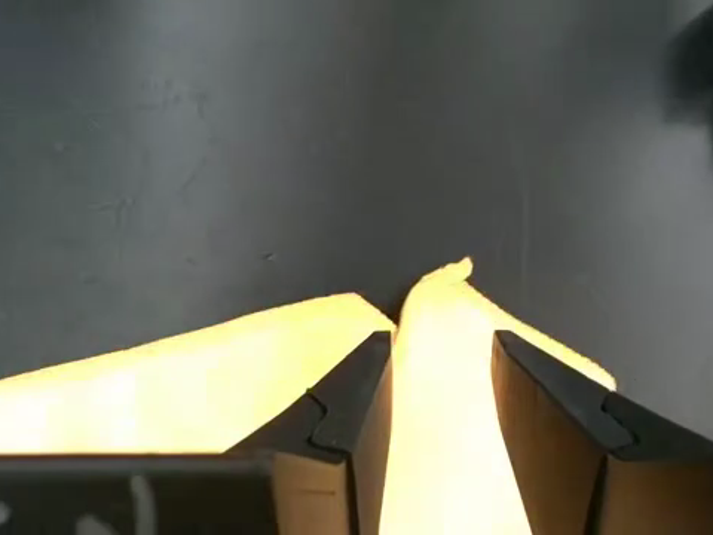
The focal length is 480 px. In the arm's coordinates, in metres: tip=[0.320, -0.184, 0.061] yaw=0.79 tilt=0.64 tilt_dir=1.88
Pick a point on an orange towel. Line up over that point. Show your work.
Orange towel: pixel (438, 320)
Spot straight below the gripper: (370, 362)
Error right in the picture ~ 0.021 m
Error up in the picture ~ 0.015 m
Picture right, in the arm's axes = (cos(yaw), sin(yaw)) = (cos(0.79), sin(0.79)) = (0.704, 0.710)
Picture up, in the arm's axes = (-sin(yaw), cos(yaw)) = (-0.710, 0.704)
Move = error right * picture right + error up * picture up = 0.021 * (0.704, 0.710) + 0.015 * (-0.710, 0.704) = (0.004, 0.025) m
Goal = tip + move = (0.320, -0.184) + (0.004, 0.025) = (0.324, -0.159) m
Distance to move = sqrt(0.004**2 + 0.025**2) = 0.025 m
Lined up already (within 0.02 m)? 0.025 >= 0.02, so no
